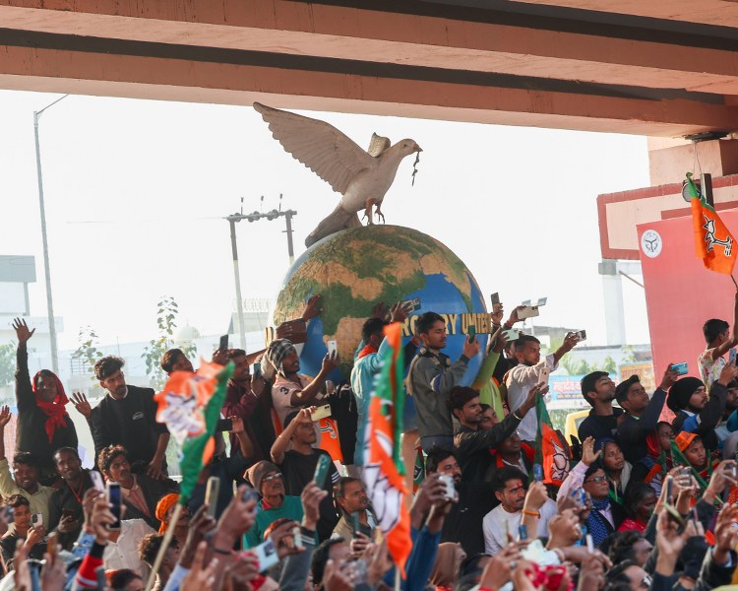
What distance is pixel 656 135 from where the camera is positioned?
2994 cm

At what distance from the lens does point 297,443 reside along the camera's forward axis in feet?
53.4

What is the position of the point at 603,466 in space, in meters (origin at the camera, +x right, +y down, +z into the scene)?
(1.50, 1.09, 17.35)

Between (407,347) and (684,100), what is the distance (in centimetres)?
1176

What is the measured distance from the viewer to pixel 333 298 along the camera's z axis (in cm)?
2004

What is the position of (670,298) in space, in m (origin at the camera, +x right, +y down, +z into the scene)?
(3.41, 0.04, 30.62)

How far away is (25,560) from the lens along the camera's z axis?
9136 mm

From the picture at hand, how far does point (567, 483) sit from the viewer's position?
15.8 m

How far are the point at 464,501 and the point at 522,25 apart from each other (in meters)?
8.07

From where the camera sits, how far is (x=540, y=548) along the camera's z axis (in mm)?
10921

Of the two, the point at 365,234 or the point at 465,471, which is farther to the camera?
the point at 365,234

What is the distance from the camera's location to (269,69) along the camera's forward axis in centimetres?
2274

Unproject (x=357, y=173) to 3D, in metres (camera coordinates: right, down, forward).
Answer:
(-0.09, -0.98, 21.92)

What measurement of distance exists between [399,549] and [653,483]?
324 inches

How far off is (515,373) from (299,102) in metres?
5.51

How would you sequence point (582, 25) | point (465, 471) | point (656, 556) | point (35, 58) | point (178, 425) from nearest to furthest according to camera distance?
point (178, 425), point (656, 556), point (465, 471), point (35, 58), point (582, 25)

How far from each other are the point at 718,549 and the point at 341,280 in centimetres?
888

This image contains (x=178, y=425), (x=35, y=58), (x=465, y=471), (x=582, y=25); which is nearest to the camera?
(x=178, y=425)

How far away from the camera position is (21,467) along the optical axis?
16851 millimetres

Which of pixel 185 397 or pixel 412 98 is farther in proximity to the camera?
pixel 412 98

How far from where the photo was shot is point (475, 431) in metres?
16.6

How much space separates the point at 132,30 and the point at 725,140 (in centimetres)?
1245

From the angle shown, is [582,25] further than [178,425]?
Yes
